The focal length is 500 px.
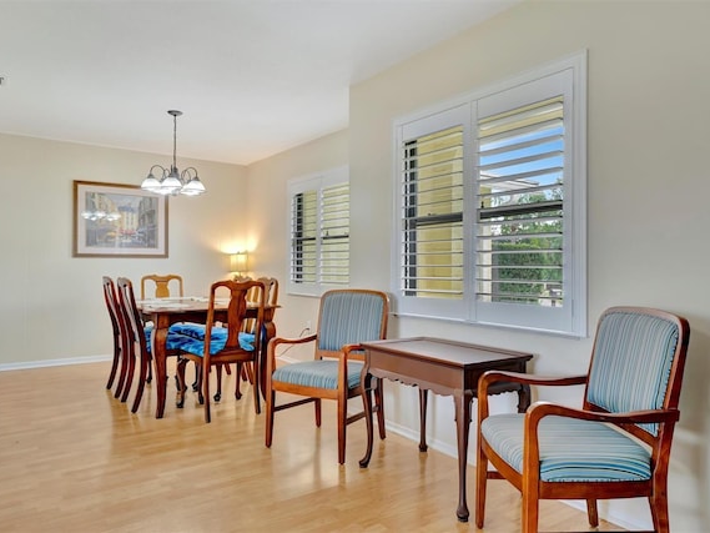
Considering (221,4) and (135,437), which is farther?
(135,437)

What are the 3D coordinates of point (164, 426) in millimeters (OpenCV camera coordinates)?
(-1290, 1081, 3439)

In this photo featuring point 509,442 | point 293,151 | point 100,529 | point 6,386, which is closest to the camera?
point 509,442

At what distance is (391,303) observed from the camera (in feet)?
11.1

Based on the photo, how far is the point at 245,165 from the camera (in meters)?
6.74

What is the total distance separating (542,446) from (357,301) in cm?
179

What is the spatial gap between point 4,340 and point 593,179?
18.5 ft

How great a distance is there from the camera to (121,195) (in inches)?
231

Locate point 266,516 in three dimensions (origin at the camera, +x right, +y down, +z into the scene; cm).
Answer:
(-39, 109, 221)

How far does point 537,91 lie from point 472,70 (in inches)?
20.0

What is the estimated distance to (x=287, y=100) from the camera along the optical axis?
4140 mm

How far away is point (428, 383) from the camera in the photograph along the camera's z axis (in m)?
2.37

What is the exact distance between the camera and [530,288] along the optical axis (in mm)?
2497

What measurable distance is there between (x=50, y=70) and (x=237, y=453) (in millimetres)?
2899

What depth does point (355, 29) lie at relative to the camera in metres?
2.89

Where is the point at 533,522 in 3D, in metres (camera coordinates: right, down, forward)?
(0.57, 0.82, 1.58)

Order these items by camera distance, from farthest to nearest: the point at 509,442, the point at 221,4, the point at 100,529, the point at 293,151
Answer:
the point at 293,151 > the point at 221,4 > the point at 100,529 > the point at 509,442

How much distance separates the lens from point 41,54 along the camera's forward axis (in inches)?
129

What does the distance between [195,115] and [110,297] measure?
175 cm

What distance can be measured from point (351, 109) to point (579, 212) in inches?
82.7

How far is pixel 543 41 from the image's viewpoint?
246 cm

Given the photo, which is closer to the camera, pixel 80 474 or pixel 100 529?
pixel 100 529

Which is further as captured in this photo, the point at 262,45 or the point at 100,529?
the point at 262,45
